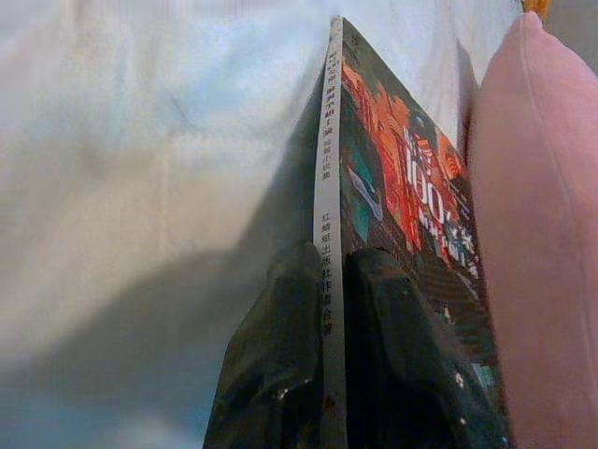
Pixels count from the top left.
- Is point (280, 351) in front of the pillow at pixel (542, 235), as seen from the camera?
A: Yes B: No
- A
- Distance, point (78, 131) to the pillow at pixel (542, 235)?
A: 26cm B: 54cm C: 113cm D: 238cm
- A
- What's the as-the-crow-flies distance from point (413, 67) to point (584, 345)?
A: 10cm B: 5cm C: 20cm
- C
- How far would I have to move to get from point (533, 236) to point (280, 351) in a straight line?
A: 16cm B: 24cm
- B
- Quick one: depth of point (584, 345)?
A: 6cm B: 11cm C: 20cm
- C
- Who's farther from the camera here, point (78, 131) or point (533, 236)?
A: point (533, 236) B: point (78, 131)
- A
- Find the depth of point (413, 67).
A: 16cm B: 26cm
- B
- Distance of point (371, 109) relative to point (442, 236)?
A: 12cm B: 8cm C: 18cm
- B
